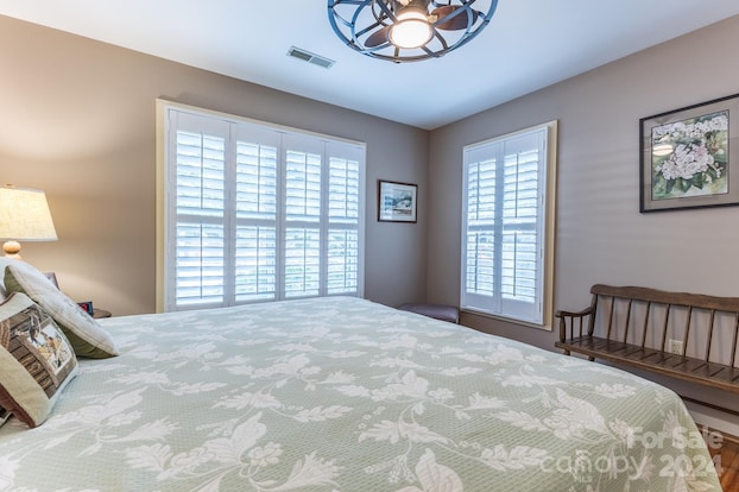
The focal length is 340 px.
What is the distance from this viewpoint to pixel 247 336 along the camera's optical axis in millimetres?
1578

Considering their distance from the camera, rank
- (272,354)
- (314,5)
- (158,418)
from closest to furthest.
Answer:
(158,418) → (272,354) → (314,5)

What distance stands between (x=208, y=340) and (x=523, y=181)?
9.43ft

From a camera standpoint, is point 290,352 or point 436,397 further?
point 290,352

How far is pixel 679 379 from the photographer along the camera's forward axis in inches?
83.9

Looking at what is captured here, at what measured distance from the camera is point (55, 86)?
7.50ft

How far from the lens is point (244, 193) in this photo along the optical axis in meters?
2.94

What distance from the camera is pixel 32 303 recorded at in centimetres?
107

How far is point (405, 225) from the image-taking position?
4.06 meters

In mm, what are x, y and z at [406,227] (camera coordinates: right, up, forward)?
(455, 223, 4072)

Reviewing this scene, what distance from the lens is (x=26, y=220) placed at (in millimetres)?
1830

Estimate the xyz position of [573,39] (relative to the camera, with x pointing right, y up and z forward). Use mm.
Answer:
(1410, 1425, 2321)

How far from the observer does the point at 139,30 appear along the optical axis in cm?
228

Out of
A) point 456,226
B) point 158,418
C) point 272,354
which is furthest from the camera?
point 456,226

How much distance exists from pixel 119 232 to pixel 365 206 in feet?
7.19

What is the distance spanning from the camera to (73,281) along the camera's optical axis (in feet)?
7.75

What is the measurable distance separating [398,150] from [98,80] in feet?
9.11

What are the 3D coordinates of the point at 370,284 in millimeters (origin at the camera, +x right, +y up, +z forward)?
(9, -432, 3788)

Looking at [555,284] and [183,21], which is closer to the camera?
[183,21]

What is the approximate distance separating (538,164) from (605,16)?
118 centimetres

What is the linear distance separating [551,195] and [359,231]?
1870mm

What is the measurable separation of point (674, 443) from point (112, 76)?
142 inches

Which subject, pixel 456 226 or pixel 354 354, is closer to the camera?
pixel 354 354
